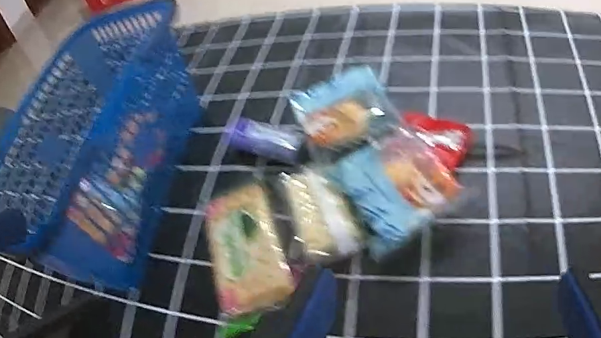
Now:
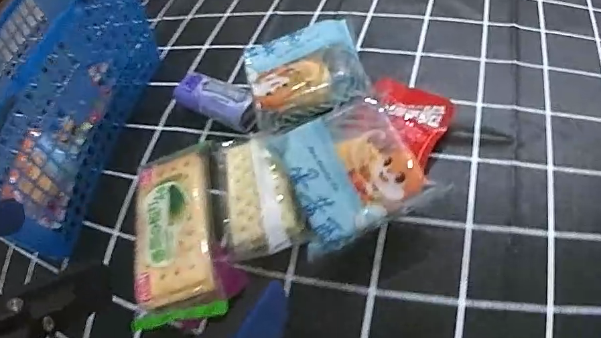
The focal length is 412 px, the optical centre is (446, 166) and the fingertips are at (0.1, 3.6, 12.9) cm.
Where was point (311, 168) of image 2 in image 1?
[367, 187]
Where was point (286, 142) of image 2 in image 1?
[341, 169]
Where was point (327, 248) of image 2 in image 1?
[389, 248]
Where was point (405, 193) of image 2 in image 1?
[445, 199]
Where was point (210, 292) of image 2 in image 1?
[288, 295]
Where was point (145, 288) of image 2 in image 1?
[230, 300]
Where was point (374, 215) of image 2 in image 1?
[423, 218]
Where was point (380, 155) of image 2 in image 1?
[420, 172]
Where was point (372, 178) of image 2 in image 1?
[417, 190]
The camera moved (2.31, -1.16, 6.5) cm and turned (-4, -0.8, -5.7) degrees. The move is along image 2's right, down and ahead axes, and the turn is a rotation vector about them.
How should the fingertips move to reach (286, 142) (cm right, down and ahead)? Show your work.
Match in image 1: (341, 169)
Lens distortion: too large to triangulate
Depth ≈ 22.6 cm
Right of the camera ≈ -9.3 cm
Down from the camera ≈ -1.4 cm
Offset = (right, down, depth) − fingertips = (-9.3, -1.4, 22.6) − (0.1, 3.6, 12.9) = (-9.4, -5.0, 9.7) cm
Is that point where the fingertips would close? no
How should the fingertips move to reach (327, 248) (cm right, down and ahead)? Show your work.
Match in image 1: (389, 248)
Lens distortion: small
Without the rotation = (389, 248) rotated by (4, 0.8, 5.7) degrees = (389, 213)
Parallax in x = 389 − 327 = 62 px
Pixels from centre = 389 − 446 = -57 px
Depth = (focal length × move right − pixels from centre × move ahead) / parallax = (412 × 2.31 − (-57) × 6.5) / 62 = (951.72 − (-370.5)) / 62 = 1322.22 / 62 = 21.3 cm
Right of the camera ≈ -6.4 cm
Down from the camera ≈ 4.5 cm
Offset = (right, down, depth) − fingertips = (-6.4, 4.5, 21.3) − (0.1, 3.6, 12.9) = (-6.5, 0.9, 8.4) cm
Is that point where the fingertips would close? no
